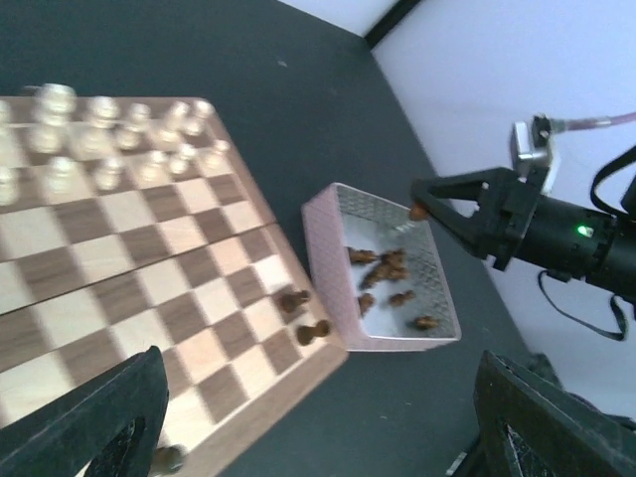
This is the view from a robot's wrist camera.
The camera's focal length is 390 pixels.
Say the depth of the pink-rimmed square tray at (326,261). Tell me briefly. Depth: 398 millimetres.
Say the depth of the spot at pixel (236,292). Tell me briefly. Depth: 310 millimetres.
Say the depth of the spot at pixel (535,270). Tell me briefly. Depth: 692 millimetres.
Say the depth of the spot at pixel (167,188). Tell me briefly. Depth: 310 millimetres.
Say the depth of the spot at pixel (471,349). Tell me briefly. Depth: 554 millimetres.
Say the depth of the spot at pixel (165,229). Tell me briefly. Depth: 293 millimetres.
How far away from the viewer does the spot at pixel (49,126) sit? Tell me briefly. About 242 millimetres.
